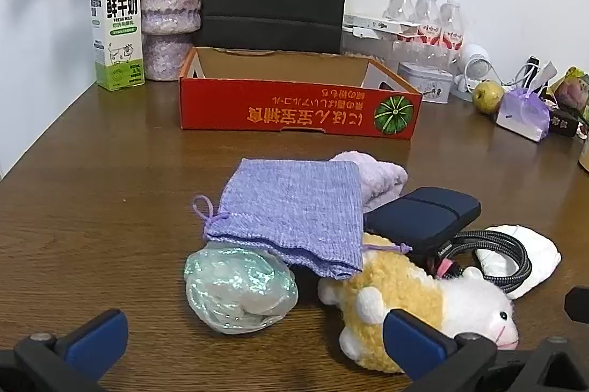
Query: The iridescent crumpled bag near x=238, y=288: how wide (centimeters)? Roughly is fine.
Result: approximately 6 centimeters
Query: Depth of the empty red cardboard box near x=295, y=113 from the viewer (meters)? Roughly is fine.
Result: approximately 0.50 meters
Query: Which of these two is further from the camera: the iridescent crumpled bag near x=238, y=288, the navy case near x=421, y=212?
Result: the navy case
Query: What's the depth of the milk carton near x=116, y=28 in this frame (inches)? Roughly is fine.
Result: approximately 24 inches
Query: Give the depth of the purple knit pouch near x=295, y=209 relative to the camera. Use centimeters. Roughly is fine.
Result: approximately 26 centimeters
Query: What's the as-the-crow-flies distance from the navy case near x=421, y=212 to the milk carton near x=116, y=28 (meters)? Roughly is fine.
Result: approximately 0.57 meters
